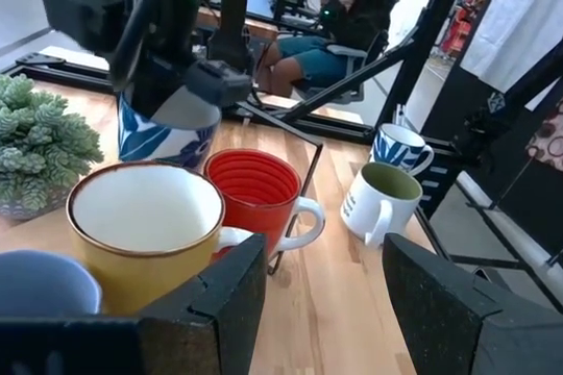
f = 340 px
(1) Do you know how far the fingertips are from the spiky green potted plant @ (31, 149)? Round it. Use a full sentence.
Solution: Right now, the spiky green potted plant @ (31, 149) is 0.35 metres from the gripper tips.
